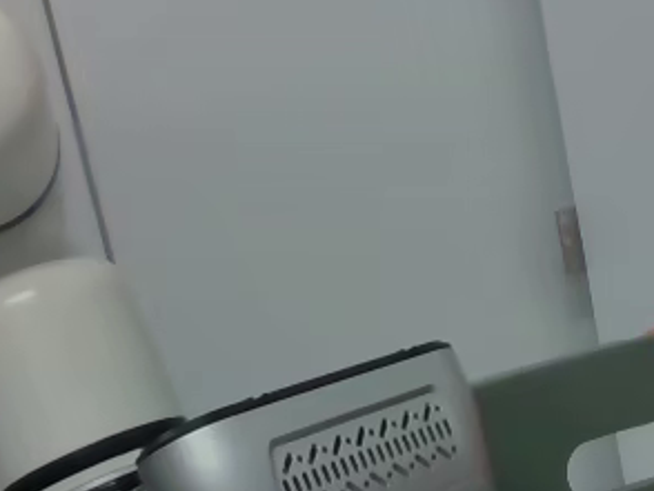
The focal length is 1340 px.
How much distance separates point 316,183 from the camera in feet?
2.72

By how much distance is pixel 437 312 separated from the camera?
2.814 ft

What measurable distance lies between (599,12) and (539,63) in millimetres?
53

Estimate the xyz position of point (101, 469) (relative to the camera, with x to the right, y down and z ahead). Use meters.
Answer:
(-0.068, 0.068, 0.407)

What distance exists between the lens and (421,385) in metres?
0.40

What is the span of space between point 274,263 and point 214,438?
46.2 centimetres

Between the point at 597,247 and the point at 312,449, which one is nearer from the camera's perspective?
the point at 312,449

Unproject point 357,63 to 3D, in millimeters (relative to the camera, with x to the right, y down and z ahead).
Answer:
(19, -110, 828)

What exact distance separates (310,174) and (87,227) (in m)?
0.14

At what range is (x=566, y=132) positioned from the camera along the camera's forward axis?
2.777 feet

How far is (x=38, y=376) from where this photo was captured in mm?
422

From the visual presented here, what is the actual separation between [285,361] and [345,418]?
0.46 meters

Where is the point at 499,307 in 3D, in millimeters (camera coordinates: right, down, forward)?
(112, 40, 868)

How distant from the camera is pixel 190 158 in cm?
80.8

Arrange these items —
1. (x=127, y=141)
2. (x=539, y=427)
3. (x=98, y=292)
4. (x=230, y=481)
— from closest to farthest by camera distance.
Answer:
(x=230, y=481)
(x=98, y=292)
(x=539, y=427)
(x=127, y=141)

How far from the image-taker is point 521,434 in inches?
21.74

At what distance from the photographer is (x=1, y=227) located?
17.87 inches

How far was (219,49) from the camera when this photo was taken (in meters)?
0.81

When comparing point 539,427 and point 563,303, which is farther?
point 563,303

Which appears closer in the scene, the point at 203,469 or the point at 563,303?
the point at 203,469

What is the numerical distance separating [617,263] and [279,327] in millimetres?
219

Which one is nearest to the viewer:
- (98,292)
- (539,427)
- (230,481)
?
(230,481)

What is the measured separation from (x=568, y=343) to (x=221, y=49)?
11.58 inches
